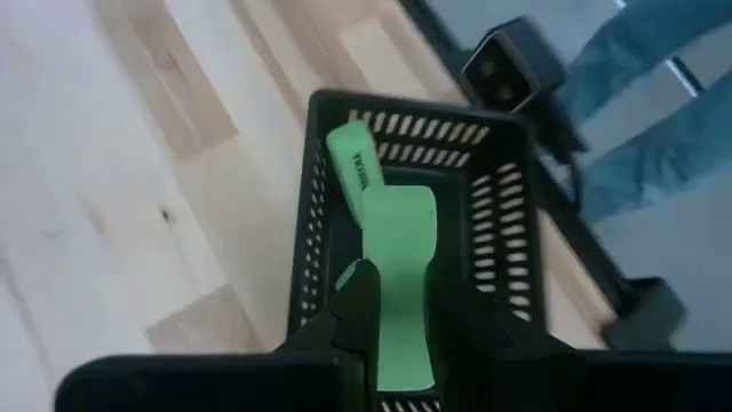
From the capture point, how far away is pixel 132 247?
7.59 inches

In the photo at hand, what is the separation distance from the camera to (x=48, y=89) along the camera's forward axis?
0.208 m

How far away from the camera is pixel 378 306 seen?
8.2 centimetres

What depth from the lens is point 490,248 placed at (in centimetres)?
20.7

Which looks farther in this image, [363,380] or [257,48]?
[257,48]

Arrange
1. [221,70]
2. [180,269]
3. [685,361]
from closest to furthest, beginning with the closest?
[685,361], [180,269], [221,70]

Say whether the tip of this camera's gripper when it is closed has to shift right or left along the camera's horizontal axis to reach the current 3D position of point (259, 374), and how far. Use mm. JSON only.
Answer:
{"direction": "left", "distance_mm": 20}

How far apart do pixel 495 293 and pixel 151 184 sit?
0.645 feet

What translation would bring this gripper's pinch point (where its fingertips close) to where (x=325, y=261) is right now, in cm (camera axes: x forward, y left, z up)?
(9.2, 3.3, -0.9)

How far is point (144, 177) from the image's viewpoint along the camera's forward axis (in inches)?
8.01

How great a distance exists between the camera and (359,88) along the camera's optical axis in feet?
0.795

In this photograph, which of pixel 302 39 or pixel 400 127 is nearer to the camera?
pixel 400 127

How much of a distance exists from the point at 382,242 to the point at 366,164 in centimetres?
9.6

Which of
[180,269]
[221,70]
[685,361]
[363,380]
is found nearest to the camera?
[685,361]

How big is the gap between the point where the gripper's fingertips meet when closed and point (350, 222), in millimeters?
107

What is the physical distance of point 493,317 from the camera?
0.070m

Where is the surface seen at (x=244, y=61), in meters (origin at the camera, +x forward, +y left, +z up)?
(0.234, 0.079, 0.094)

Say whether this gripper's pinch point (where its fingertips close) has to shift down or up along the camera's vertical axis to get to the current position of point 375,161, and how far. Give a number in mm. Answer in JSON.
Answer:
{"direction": "up", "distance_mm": 45}

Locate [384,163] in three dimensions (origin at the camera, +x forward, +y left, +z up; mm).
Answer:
(225, -10, 28)

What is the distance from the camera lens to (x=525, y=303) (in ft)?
0.621

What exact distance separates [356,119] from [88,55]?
0.168 meters

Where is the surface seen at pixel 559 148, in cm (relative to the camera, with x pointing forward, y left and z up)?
(23.7, -12.3, 4.0)

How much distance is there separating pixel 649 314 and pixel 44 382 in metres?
0.334

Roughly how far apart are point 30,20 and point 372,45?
205 mm

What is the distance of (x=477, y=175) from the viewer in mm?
223

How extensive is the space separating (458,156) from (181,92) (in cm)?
17.0

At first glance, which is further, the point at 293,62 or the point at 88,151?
the point at 293,62
